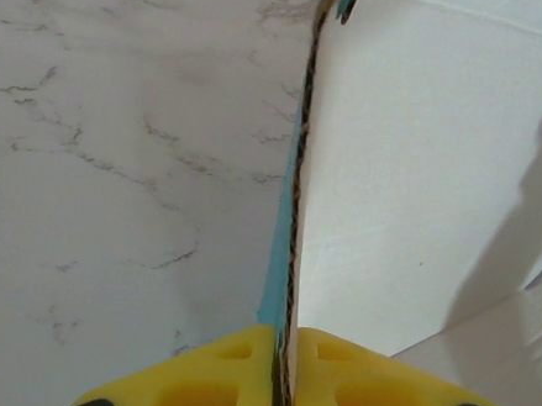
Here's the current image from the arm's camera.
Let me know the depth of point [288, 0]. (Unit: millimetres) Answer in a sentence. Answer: The z-distance from the camera to point [288, 0] is 367 mm.
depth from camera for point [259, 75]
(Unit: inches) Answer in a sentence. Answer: Looking through the camera, point [259, 75] is about 11.1 in away.
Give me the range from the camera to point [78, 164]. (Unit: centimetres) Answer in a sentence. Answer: Point [78, 164] has a depth from the camera of 18.1 cm.
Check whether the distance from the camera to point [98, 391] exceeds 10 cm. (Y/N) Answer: N.
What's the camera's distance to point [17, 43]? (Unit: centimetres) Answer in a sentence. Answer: The range from the camera to point [17, 43] is 20.5 cm.
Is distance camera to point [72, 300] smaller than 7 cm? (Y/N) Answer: N.
